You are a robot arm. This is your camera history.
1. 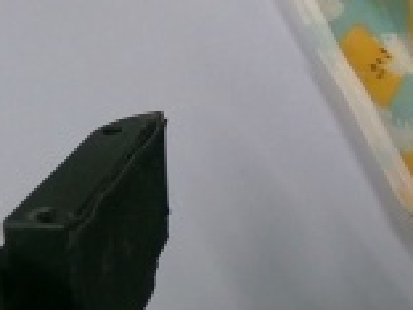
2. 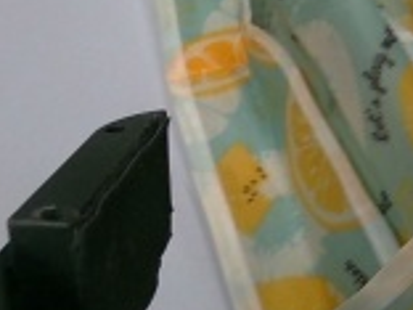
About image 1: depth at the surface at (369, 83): 161 mm
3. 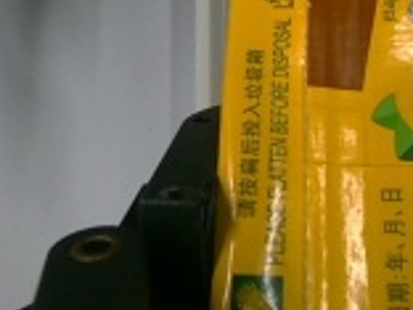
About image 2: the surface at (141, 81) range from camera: 216 mm
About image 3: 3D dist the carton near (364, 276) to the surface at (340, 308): 5 mm
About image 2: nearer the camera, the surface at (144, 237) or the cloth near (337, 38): The surface at (144, 237)
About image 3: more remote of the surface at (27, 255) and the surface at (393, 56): The surface at (27, 255)
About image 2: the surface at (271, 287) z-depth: 171 mm
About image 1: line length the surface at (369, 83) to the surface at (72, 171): 105 mm
